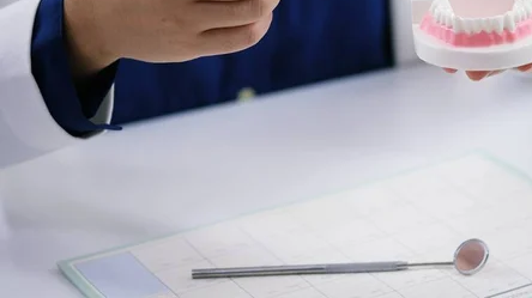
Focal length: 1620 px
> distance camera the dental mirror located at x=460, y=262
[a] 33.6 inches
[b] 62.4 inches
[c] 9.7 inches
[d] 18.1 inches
a
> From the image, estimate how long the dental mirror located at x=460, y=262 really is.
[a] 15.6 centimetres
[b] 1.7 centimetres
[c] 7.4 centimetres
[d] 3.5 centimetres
a
